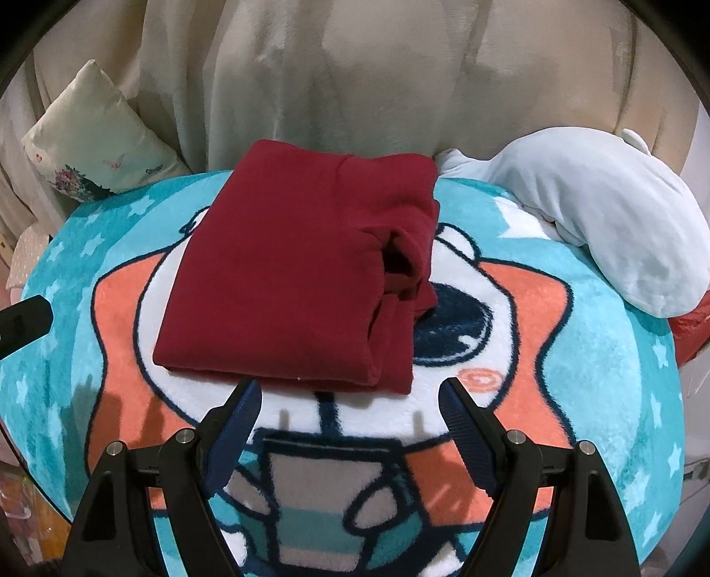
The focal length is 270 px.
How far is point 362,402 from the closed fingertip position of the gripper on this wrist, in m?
0.06

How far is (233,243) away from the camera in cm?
17.9

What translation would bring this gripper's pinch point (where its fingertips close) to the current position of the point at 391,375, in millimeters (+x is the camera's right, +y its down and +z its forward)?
(23, 6, 30)

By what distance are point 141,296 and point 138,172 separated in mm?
271

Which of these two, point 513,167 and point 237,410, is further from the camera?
point 513,167

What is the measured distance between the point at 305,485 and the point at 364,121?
40.8cm

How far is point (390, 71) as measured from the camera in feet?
0.80

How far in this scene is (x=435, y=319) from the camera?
21.0 centimetres

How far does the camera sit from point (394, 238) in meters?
0.15

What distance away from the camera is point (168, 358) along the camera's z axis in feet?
0.53

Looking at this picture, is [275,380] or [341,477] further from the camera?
[275,380]

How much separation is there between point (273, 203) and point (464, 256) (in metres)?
0.19

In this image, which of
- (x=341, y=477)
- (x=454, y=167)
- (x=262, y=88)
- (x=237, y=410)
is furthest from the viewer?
(x=454, y=167)

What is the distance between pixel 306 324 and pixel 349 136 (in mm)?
326

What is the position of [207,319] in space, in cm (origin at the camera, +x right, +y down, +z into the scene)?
(-8.7, 0.9, 15.1)

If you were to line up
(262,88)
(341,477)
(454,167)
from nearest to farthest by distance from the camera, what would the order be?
(341,477) → (262,88) → (454,167)

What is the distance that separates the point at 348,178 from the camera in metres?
0.23

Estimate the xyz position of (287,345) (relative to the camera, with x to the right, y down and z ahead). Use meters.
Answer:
(-0.031, 0.020, 0.132)

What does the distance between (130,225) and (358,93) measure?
369mm

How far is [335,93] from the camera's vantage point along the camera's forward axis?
0.917 ft

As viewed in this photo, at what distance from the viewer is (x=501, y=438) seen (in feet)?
0.23

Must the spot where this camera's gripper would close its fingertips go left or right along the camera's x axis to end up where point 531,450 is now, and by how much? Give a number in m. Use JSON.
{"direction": "right", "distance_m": 0.054}

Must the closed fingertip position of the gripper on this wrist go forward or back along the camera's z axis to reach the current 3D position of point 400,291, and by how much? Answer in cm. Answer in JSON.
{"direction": "forward", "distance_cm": 4.9}

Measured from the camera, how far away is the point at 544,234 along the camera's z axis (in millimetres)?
274

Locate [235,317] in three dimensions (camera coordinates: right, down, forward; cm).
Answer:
(-6.6, 0.7, 14.6)

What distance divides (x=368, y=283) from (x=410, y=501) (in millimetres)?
142

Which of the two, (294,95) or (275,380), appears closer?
(275,380)
